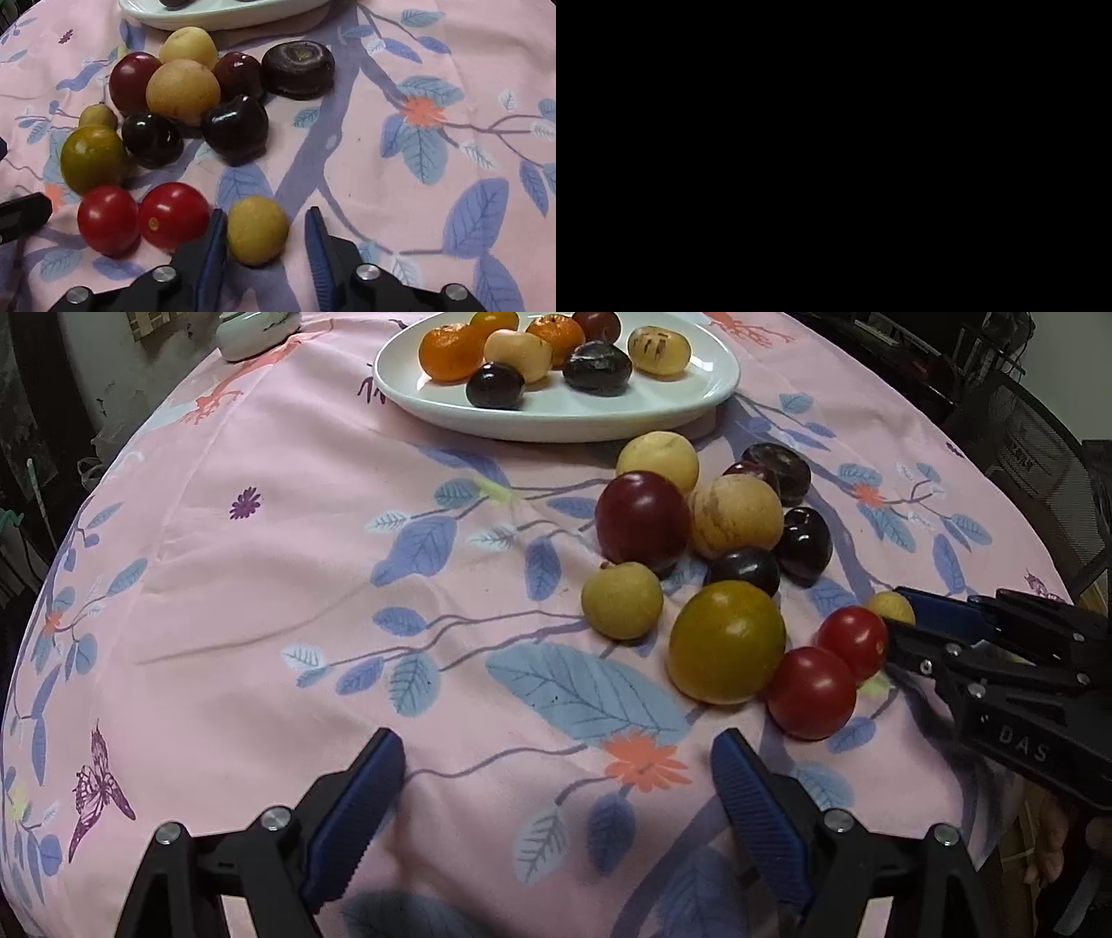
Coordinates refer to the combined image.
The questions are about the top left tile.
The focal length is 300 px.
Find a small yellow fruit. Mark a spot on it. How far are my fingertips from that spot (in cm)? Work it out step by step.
Where the fingertips would meet: at (269, 224), depth ≈ 12.9 cm
Small yellow fruit: at (257, 229), depth ≈ 10.8 cm
Ahead = object depth - fingertip depth = 10.8 - 12.9 = -2.1 cm
Right of the fingertips ≈ -0.5 cm
Down from the fingertips ≈ -0.4 cm
Total distance = √(ahead² + right² + down²) = √((-2.1)² + (-0.5)² + (-0.4)²) = 2.2 cm
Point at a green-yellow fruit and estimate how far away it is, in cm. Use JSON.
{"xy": [92, 160], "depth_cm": 12.6}
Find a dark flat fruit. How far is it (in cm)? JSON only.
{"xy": [297, 70], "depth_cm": 16.5}
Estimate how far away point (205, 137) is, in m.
0.148
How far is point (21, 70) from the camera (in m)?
0.278
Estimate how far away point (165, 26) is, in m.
0.215
